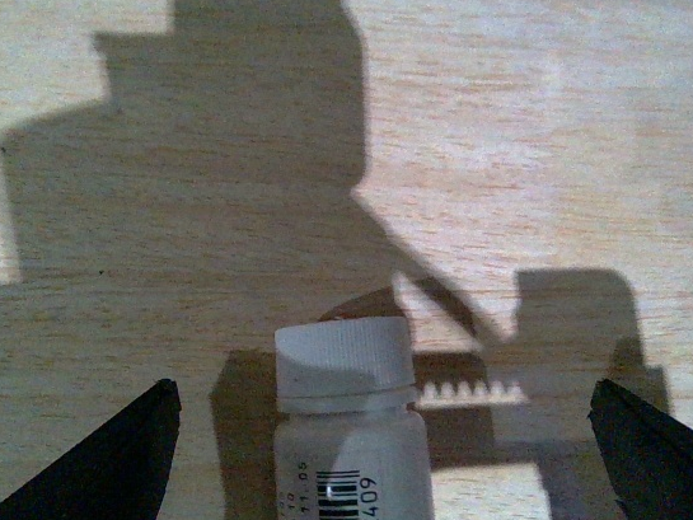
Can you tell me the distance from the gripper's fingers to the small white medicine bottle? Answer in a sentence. The straight-line distance between the gripper tips and the small white medicine bottle is 2.0cm.
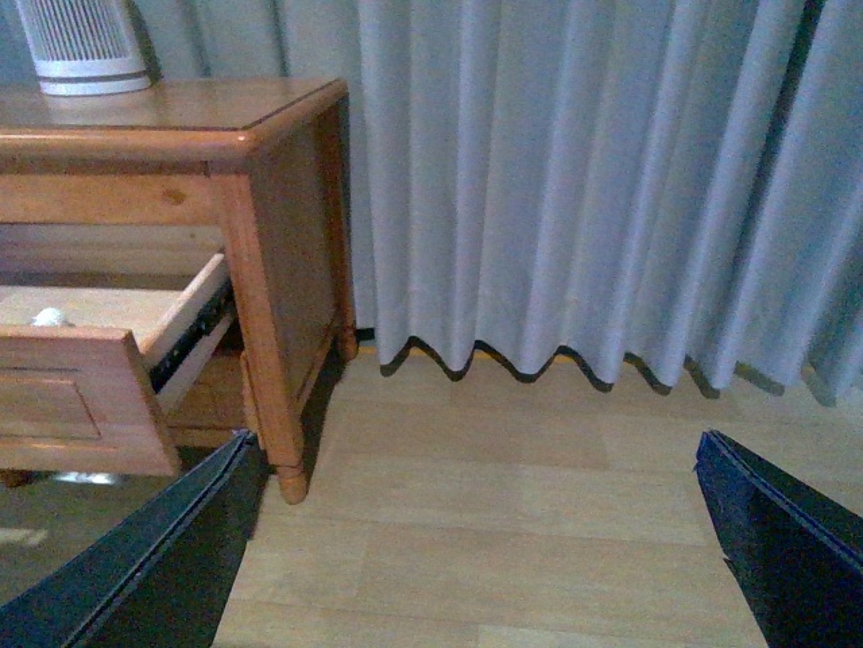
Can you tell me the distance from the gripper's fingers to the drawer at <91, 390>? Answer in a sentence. The straight-line distance between the gripper tips and the drawer at <91, 390> is 38.2cm.
